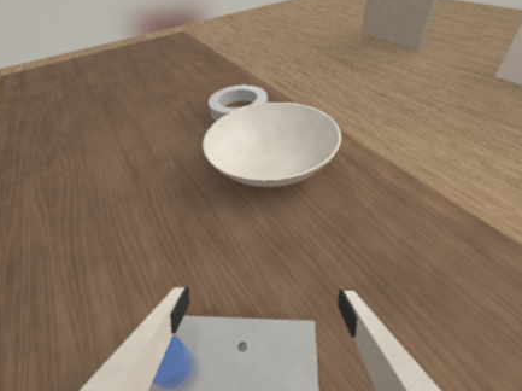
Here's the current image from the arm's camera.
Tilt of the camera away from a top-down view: 46°
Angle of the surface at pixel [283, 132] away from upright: 58°
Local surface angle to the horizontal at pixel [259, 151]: 1°
